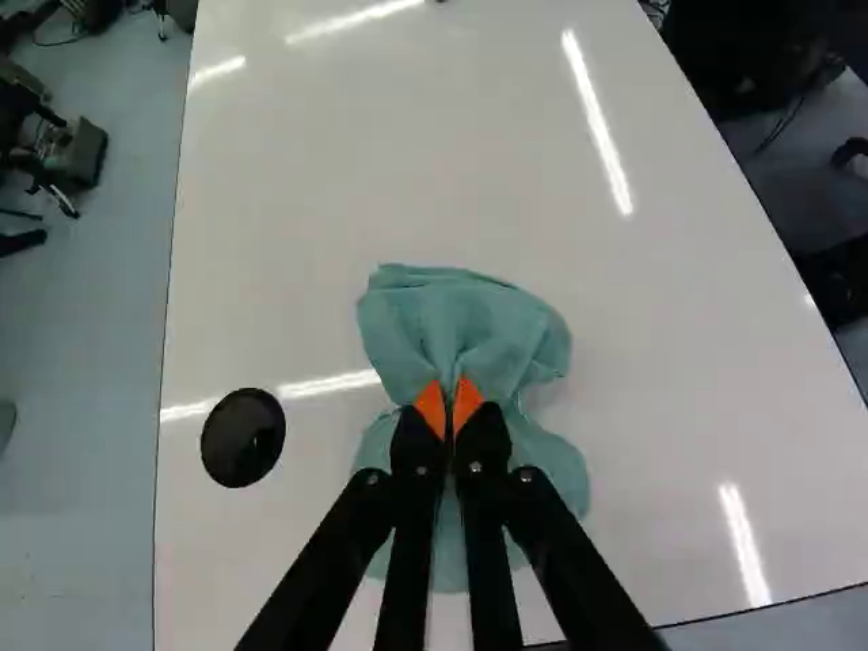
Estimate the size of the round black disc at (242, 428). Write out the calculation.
Physical size ~ 8.4 cm
Edge pixels: (242, 388), (242, 487)
Size in the image = 487 - 388 = 99 px
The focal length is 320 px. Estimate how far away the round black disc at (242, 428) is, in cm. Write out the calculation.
Distance = focal length * physical size / size in the image = 320 * 8.4 / 99 = 27.2 cm
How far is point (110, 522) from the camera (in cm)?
113.3
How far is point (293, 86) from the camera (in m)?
0.40
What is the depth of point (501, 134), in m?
0.33
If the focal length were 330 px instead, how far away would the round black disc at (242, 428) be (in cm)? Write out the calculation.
Distance = focal length * physical size / size in the image = 330 * 8.4 / 99 = 28.0 cm
